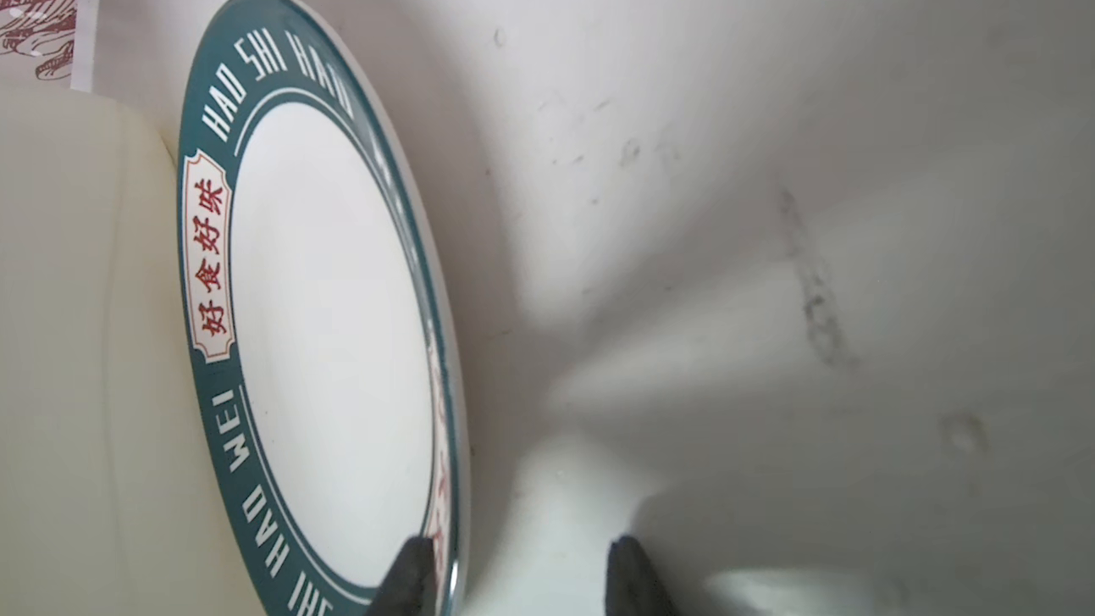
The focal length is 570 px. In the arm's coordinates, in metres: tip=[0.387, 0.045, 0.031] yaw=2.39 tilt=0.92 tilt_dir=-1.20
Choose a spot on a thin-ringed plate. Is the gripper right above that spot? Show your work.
Thin-ringed plate: pixel (315, 304)
Spot straight below the gripper: (571, 528)
Gap right in the image ≈ -0.093 m
Gap up in the image ≈ 0.024 m
Image right, in the arm's axes = (cos(yaw), sin(yaw)) = (cos(2.39), sin(2.39)) = (-0.731, 0.683)
Image up, in the arm's axes = (-sin(yaw), cos(yaw)) = (-0.683, -0.731)
Move = gap right × image right + gap up × image up = -0.093 × (-0.731, 0.683) + 0.024 × (-0.683, -0.731) = (0.052, -0.081) m
Target = tip + move = (0.387, 0.045) + (0.052, -0.081) = (0.439, -0.036) m
Length of the move = √(0.052² + (-0.081)²) = 0.096 m
Lined up (within 0.02 m)? 0.096 ≥ 0.02, so no
